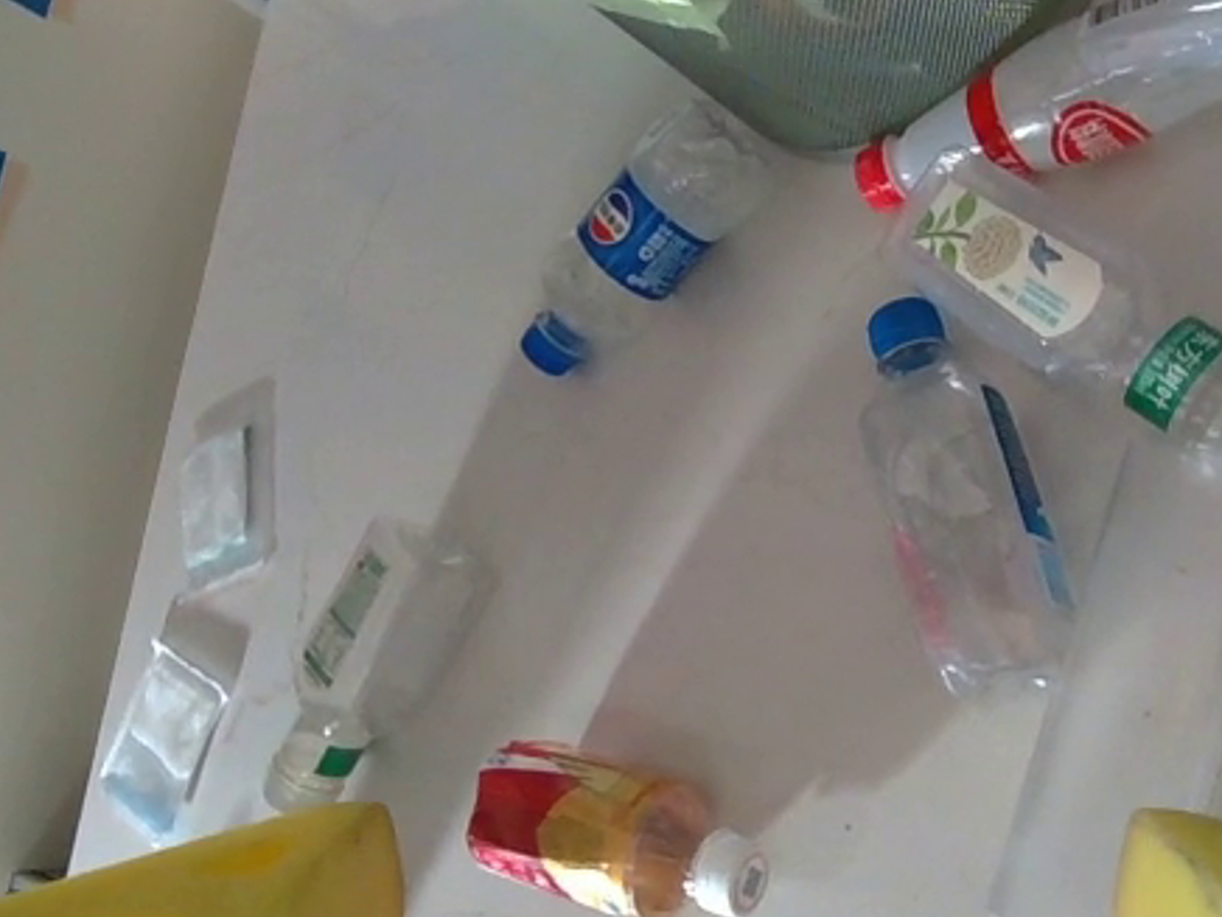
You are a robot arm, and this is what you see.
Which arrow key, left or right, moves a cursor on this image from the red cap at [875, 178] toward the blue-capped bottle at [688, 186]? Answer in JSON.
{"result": "left"}
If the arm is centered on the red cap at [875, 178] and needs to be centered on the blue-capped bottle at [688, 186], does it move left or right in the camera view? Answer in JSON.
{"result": "left"}
